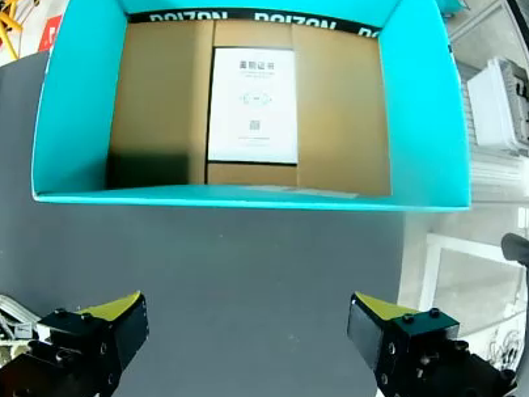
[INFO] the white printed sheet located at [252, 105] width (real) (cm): 11.5
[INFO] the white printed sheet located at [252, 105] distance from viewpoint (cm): 34.9
